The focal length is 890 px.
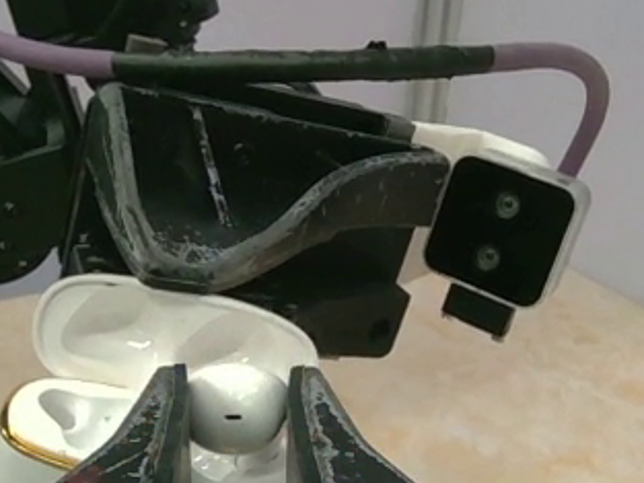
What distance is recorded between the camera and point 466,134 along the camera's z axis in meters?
0.289

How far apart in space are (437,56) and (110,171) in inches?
3.68

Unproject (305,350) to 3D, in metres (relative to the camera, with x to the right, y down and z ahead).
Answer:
(-0.003, 0.020, 0.166)

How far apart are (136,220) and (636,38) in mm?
660

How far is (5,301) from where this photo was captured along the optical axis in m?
0.714

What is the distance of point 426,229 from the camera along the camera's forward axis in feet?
0.956

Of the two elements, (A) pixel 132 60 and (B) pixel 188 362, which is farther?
(A) pixel 132 60

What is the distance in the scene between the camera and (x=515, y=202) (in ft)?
0.924

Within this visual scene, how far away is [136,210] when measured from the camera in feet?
0.593

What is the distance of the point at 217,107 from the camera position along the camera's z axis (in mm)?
229

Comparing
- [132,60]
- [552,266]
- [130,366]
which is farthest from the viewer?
[552,266]

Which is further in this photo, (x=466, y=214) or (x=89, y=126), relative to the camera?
(x=466, y=214)

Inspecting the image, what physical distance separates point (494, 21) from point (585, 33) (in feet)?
0.358

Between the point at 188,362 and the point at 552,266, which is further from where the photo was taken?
the point at 552,266

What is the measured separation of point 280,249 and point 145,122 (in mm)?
54

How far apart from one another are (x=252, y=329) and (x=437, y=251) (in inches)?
5.49

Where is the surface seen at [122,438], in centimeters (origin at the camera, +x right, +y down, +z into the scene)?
(-2.5, 2.4, 10.8)

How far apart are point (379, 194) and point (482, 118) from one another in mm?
693

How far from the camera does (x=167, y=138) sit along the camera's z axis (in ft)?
0.735

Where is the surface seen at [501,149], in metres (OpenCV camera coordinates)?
(0.057, -0.029, 0.289)

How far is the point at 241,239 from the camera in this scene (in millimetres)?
188

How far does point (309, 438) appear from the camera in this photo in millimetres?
110

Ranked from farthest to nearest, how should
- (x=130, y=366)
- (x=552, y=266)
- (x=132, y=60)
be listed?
1. (x=552, y=266)
2. (x=132, y=60)
3. (x=130, y=366)
